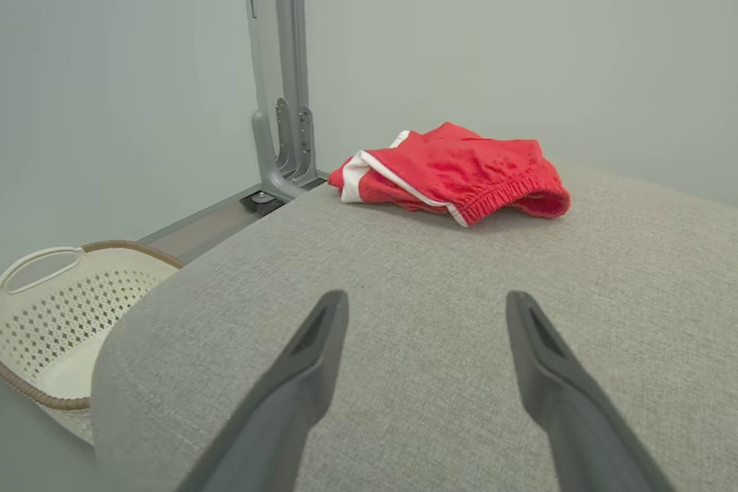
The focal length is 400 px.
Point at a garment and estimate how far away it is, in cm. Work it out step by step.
Location: (444, 170)
Endpoints: (355, 153), (569, 197)
Apparent span = √((569 − 355)² + (197 − 153)²) = 218 px
Real span ≈ 18.6 cm
Depth = focal length × real span / apparent span = 400 × 18.6 / 218 = 34.1 cm
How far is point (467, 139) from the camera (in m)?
0.377
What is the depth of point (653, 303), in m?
0.270
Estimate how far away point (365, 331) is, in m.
0.243
